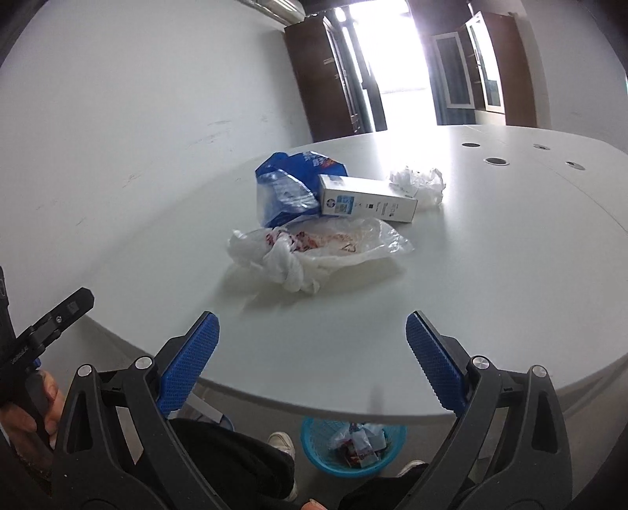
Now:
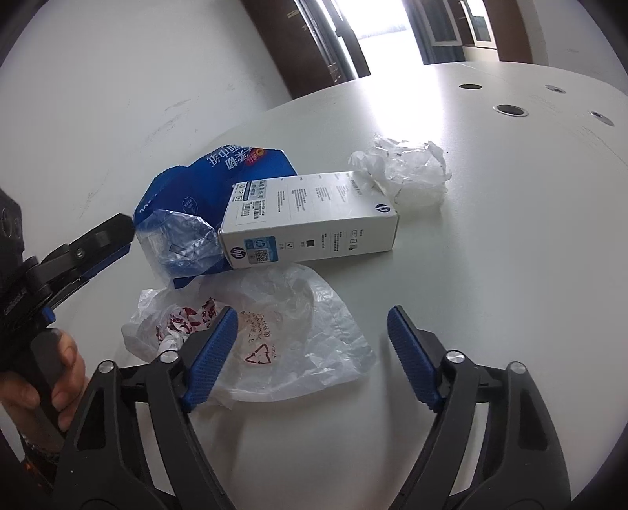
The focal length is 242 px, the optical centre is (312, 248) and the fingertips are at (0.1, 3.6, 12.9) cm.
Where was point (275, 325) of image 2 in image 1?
[356, 236]
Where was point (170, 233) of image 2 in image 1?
[284, 185]
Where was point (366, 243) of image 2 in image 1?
[398, 214]
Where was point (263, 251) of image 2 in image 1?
[345, 205]
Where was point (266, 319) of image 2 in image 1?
[350, 235]
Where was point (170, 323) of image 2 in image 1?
[278, 234]
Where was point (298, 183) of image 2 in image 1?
[359, 180]
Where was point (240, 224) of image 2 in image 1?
[335, 188]
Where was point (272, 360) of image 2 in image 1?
[357, 249]
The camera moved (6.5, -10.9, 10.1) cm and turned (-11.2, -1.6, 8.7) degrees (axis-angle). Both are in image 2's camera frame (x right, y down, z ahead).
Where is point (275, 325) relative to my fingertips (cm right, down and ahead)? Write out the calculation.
Match in image 1: (356, 236)
Lens distortion: small
Corrected for the turn = (356, 236) rotated by (11.2, 1.6, -8.7) degrees = (358, 180)
Disparity in y = 180 − 325 = -145 px
Pixels from centre = 180 − 248 = -68 px
Depth = (focal length × move down − pixels from centre × move ahead) ÷ disparity = (242 × (-10.9) − (-68) × 10.1) ÷ (-145) = (-2637.8 − (-686.8)) ÷ (-145) = -1951 ÷ (-145) = 13.5 cm
Right of the camera ≈ -2.1 cm
Down from the camera ≈ 4.5 cm
Offset = (right, down, depth) − fingertips = (-2.1, 4.5, 13.5) − (0.1, 3.6, 12.9) = (-2.2, 0.9, 0.6) cm
Is that point where the fingertips would close? maybe
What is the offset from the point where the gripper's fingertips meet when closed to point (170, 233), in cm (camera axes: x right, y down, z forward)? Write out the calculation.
Match in image 1: (284, 185)
Lens distortion: too large to triangulate
Depth by eye ≈ 15.4 cm
Right of the camera ≈ -10.4 cm
Down from the camera ≈ -1.1 cm
Offset = (right, down, depth) − fingertips = (-10.4, -1.1, 15.4) − (0.1, 3.6, 12.9) = (-10.5, -4.7, 2.5) cm
Is that point where the fingertips would close? no
